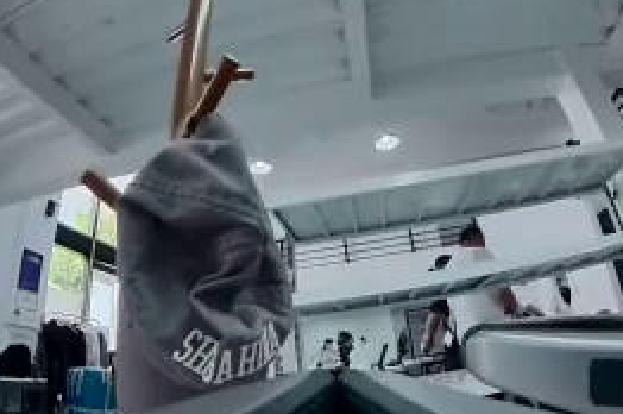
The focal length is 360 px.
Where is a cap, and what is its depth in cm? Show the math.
Pixel: (215, 253)
Opposite edges: (120, 265), (284, 265)
Size in pixels = 284 - 120 = 164 px
Actual size ≈ 11.6 cm
Distance from the camera = focal length × actual size / size in pixels = 360 × 11.6 / 164 = 25.5 cm
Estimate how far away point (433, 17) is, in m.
1.966
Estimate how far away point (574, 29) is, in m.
2.077
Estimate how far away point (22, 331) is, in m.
3.043
